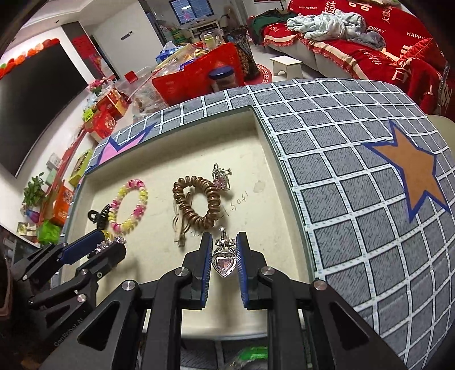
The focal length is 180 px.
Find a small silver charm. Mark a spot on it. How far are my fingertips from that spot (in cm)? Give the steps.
Where the fingertips would meet: at (224, 242), depth ≈ 12.9 cm
Small silver charm: at (220, 174), depth ≈ 16.1 cm
Ahead = object depth - fingertip depth = 16.1 - 12.9 = 3.2 cm
Right of the fingertips ≈ -0.3 cm
Down from the fingertips ≈ -5.5 cm
Distance = sqrt(ahead^2 + right^2 + down^2) = sqrt(3.2^2 + (-0.3)^2 + (-5.5)^2) = 6.4 cm
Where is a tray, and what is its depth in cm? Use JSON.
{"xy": [231, 139], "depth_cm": 20.2}
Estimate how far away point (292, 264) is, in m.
0.12
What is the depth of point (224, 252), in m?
0.12
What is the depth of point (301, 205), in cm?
14.2
